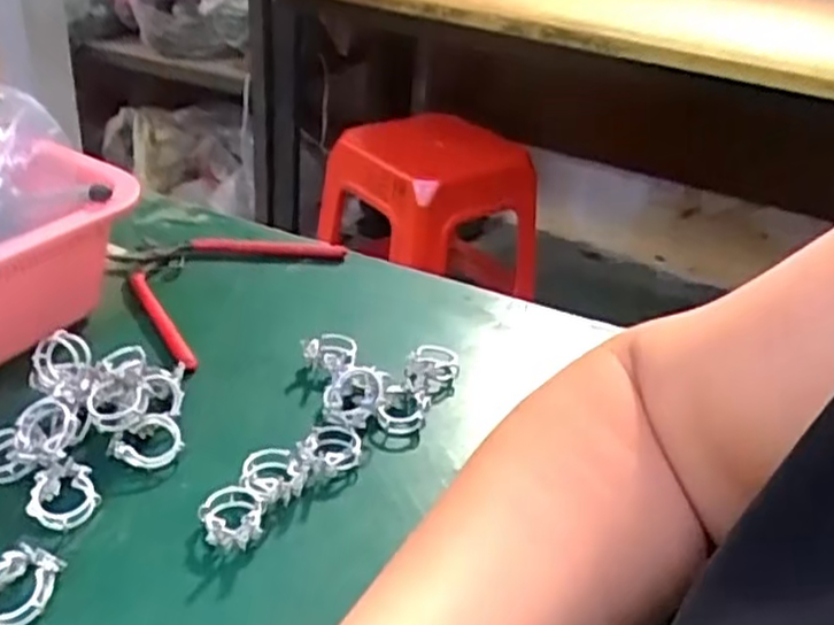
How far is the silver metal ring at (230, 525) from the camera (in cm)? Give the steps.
Opposite edges: (198, 512), (265, 512)
True size ≈ 2.8 cm
Size in pixels = 265 - 198 = 67 px
Focal length ≈ 810 px
Depth = focal length * true size / size in pixels = 810 * 2.8 / 67 = 33.9 cm
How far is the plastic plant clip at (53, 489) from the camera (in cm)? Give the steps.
Opposite edges: (28, 500), (101, 500)
True size ≈ 3.1 cm
Size in pixels = 101 - 28 = 73 px
Depth = focal length * true size / size in pixels = 810 * 3.1 / 73 = 34.4 cm
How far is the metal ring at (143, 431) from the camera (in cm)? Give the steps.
Opposite edges: (108, 444), (184, 444)
True size ≈ 3.5 cm
Size in pixels = 184 - 108 = 76 px
Depth = focal length * true size / size in pixels = 810 * 3.5 / 76 = 37.3 cm
